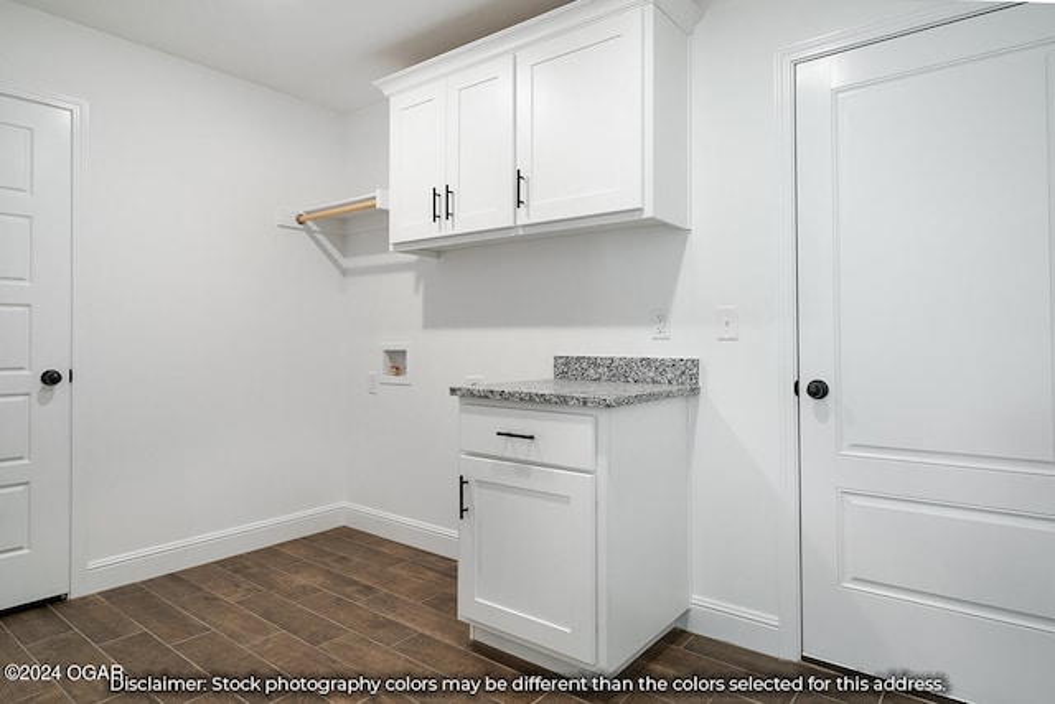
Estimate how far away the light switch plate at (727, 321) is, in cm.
223.6
